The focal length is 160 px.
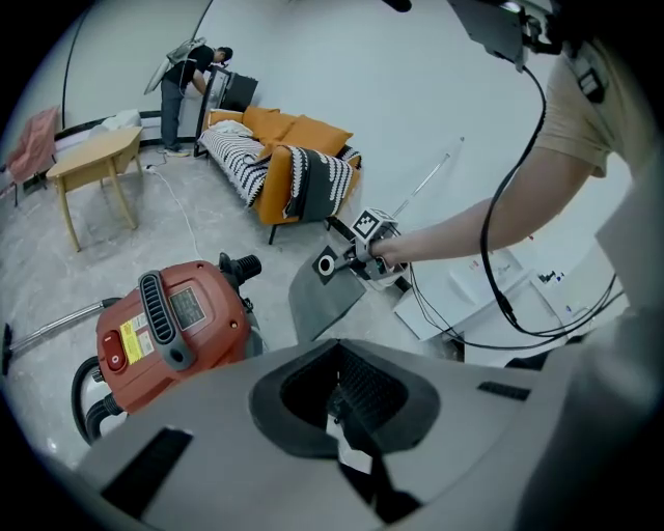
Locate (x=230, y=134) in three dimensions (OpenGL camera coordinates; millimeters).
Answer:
(-953, 1191, -1008)

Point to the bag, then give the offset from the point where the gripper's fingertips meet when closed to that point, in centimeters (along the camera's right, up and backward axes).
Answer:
(325, 301), offset (-4.1, -5.5, -35.4)

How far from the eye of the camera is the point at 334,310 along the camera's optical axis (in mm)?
433

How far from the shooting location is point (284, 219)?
0.833 m

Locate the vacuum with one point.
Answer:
[170,332]

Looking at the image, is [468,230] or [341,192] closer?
[468,230]

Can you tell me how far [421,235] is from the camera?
0.287 m

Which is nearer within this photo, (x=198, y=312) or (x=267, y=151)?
(x=198, y=312)

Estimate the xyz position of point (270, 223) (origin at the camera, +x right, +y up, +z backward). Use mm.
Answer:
(-358, 229, -800)

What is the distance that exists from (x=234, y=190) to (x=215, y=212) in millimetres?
381

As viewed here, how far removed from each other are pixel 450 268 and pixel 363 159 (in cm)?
94.7

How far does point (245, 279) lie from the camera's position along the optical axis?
0.313 m

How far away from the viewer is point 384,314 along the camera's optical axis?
3.115 ft

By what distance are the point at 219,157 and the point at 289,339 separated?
1.336 m

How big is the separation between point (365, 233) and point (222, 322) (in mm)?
308

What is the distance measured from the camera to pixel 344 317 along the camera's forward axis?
807 millimetres

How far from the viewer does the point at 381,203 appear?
3.538 feet

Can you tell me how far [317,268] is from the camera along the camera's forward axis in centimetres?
50.6

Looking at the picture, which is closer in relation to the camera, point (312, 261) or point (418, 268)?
point (312, 261)
